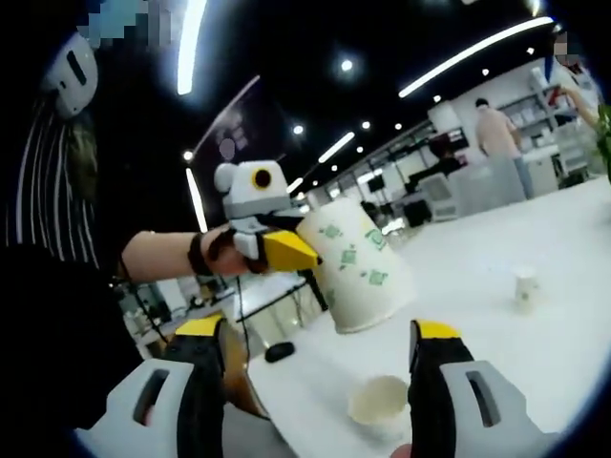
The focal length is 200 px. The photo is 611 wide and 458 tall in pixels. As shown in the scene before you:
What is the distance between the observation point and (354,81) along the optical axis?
2651 mm

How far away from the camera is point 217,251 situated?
0.247 m

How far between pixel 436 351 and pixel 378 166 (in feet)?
18.874

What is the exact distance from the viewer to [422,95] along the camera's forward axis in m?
3.404

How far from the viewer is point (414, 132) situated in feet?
14.813

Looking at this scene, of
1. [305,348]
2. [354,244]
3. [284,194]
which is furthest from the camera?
[305,348]

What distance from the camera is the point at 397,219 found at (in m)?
4.593

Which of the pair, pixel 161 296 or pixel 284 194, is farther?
pixel 161 296

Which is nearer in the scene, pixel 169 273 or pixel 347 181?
pixel 169 273

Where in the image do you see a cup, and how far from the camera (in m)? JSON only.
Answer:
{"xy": [358, 266], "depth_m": 0.120}

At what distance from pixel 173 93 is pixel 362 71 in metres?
2.728

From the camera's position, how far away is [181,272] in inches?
10.74

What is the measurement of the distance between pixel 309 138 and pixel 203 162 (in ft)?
12.492

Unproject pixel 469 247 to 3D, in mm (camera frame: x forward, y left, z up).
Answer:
(583, -557, -55)

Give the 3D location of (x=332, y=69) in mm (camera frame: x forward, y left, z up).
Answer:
(2243, -242, 2386)

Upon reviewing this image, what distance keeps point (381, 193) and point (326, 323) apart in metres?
4.937

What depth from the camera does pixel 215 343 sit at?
7.6 cm

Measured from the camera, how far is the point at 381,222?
201.45 inches
